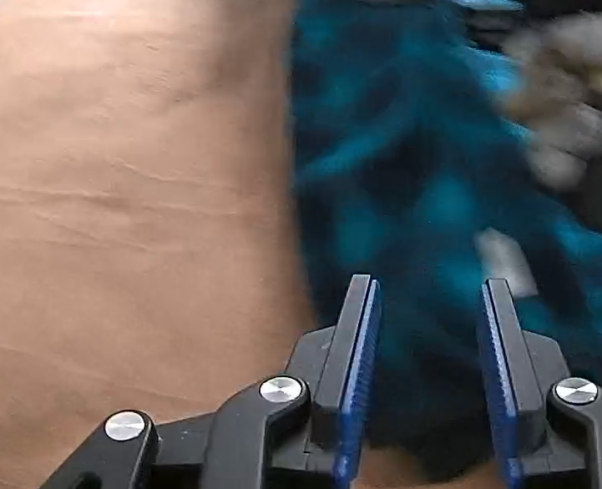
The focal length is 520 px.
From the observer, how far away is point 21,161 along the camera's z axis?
11.87 inches

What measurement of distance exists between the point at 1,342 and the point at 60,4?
0.297 metres

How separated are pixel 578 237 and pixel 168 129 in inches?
10.71

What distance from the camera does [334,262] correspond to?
0.263 meters

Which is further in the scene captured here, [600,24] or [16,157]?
[16,157]

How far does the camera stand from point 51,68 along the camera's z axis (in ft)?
1.140

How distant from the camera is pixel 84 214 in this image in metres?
0.289

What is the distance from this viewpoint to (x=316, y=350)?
9.4cm

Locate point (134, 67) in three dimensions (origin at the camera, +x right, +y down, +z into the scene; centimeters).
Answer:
(-12.9, -12.4, 35.6)

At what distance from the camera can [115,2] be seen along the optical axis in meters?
0.396

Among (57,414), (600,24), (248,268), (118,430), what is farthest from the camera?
(248,268)

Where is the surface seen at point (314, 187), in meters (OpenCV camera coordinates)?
(0.007, -0.031, 0.280)

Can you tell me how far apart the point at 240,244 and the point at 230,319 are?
4.5cm

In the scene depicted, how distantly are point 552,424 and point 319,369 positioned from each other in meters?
0.040

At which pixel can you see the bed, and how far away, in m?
[88,135], 0.318 m

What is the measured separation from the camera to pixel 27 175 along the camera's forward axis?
0.972ft

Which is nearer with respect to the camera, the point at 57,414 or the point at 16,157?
the point at 57,414

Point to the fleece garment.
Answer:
[407, 102]

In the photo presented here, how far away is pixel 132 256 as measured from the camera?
279mm
